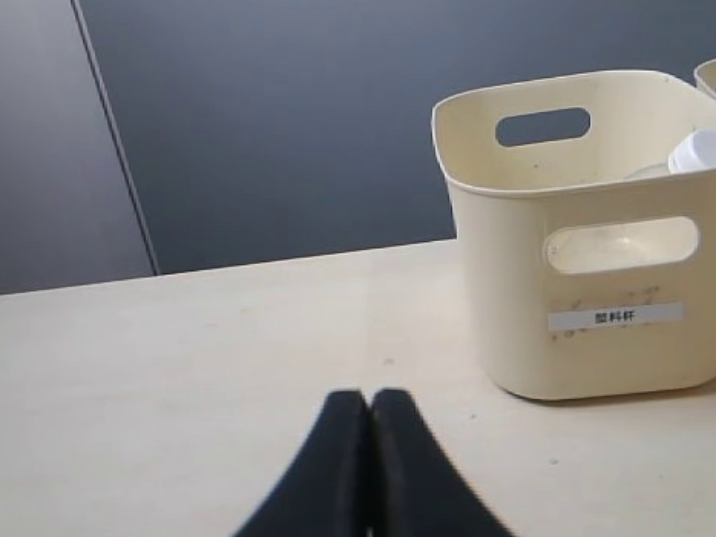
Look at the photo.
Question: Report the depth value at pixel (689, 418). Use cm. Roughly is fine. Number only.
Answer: 46

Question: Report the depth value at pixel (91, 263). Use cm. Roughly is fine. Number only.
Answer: 112

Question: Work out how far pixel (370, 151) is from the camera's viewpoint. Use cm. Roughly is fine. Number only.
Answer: 104

